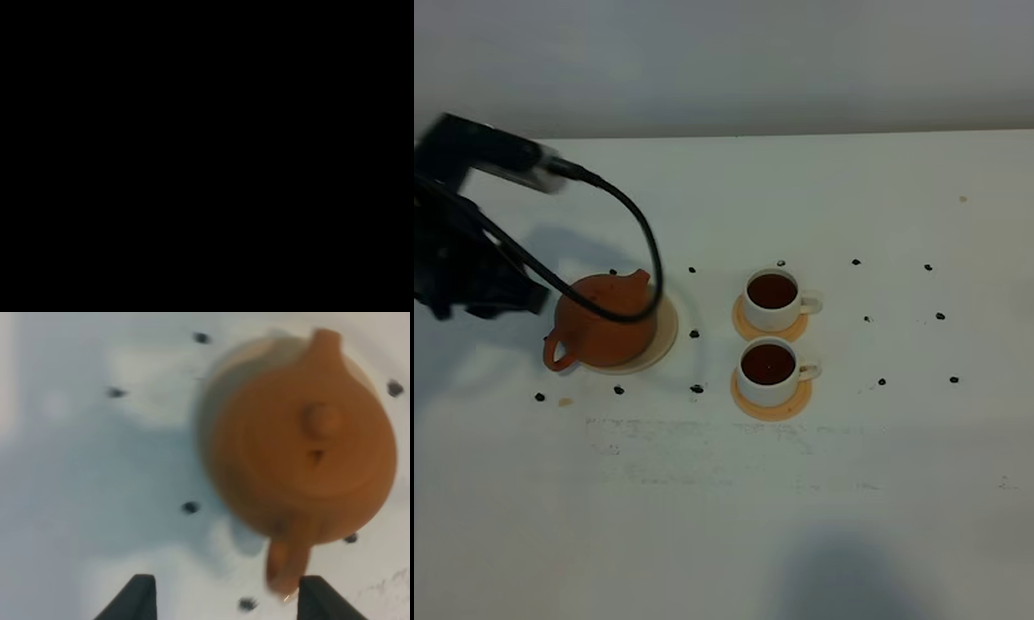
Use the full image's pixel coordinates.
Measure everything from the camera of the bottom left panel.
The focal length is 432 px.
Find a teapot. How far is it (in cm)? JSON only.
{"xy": [304, 451], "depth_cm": 17.2}
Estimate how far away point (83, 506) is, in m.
0.237
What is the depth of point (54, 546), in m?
0.234
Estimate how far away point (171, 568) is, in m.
0.238
